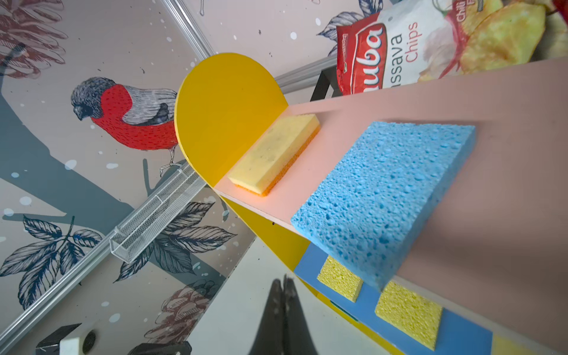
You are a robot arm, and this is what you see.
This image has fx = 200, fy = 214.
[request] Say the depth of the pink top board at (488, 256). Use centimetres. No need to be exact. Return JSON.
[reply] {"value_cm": 10}
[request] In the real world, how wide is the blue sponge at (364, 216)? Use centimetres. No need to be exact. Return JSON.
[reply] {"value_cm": 8}
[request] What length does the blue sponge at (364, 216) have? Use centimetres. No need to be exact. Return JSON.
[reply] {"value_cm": 12}
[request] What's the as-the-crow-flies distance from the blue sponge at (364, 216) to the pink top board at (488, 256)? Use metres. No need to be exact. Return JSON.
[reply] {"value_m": 0.06}
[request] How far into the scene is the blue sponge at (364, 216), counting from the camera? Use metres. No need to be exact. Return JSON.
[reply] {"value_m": 0.13}
